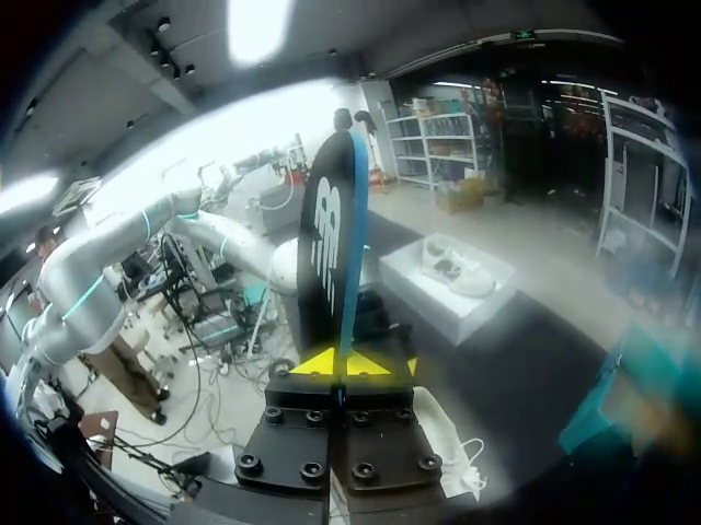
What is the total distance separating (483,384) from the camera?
399 millimetres

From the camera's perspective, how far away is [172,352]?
1834 millimetres

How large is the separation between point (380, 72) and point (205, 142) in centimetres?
393.7

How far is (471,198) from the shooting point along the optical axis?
9.485ft

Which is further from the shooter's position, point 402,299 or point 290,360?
point 290,360

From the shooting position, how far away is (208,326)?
1662 millimetres

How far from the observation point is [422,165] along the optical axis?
4.507m

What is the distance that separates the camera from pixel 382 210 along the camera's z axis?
3.784 m

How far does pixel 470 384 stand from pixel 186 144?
15.750 ft

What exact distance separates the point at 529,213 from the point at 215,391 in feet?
13.705

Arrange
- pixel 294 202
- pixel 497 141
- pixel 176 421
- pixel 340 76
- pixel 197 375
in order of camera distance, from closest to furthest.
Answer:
pixel 176 421 → pixel 197 375 → pixel 294 202 → pixel 497 141 → pixel 340 76

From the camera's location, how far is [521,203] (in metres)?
2.761

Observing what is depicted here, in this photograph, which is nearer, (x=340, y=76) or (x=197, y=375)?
(x=197, y=375)

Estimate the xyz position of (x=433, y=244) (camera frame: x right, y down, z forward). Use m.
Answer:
(0.317, -0.073, 0.771)

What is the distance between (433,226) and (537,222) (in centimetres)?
153.2

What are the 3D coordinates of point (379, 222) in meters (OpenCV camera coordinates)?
(0.207, -0.242, 1.295)

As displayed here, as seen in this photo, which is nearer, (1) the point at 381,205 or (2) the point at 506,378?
(2) the point at 506,378

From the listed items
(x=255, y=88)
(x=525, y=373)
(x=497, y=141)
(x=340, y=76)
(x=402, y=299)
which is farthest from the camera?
(x=340, y=76)

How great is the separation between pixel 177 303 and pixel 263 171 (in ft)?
8.658

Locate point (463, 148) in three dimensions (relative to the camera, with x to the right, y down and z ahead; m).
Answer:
(1.867, -1.810, 2.893)

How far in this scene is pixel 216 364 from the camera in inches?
64.10

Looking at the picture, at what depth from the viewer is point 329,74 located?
11.757 feet

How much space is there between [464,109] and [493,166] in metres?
1.009
